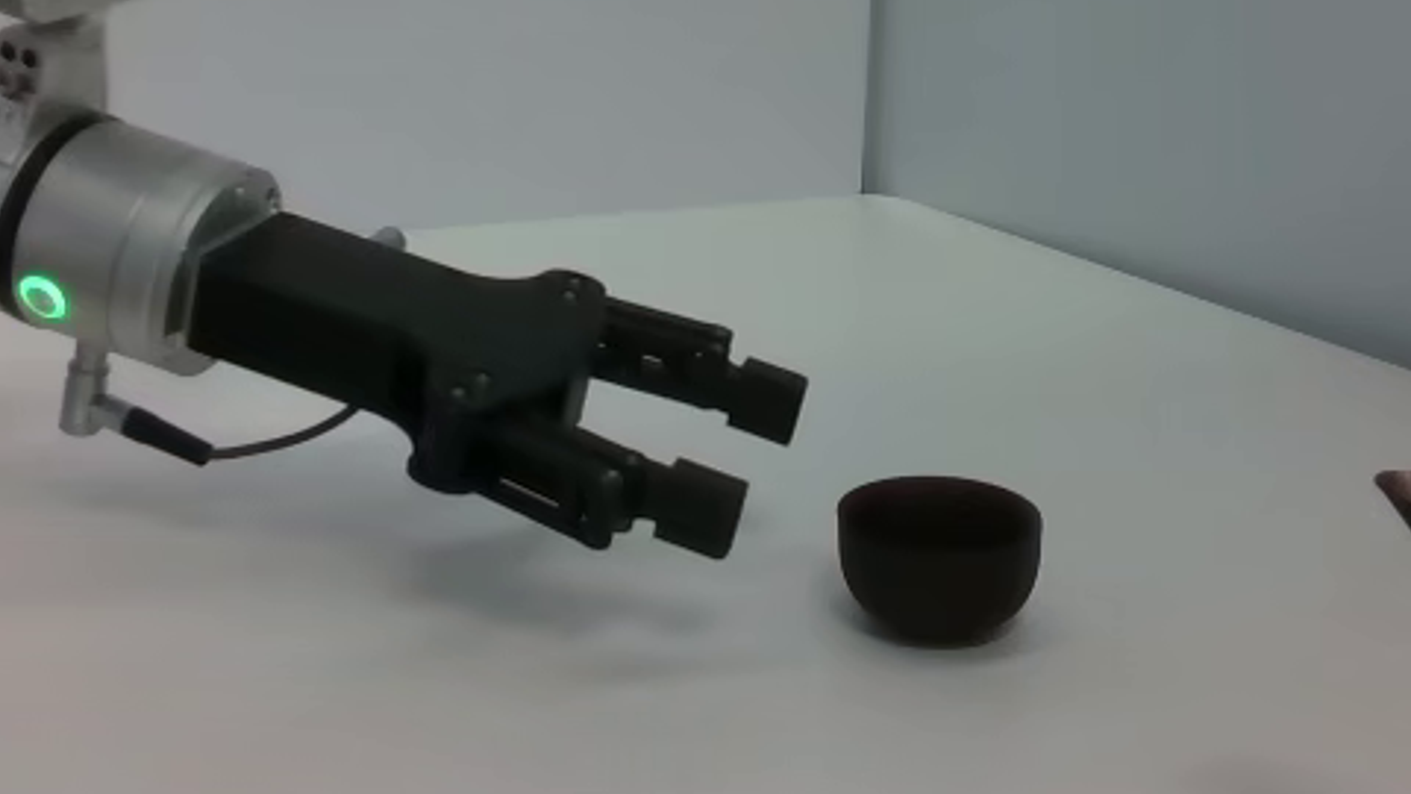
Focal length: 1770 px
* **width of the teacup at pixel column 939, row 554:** 47 millimetres
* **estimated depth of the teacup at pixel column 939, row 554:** 416 millimetres
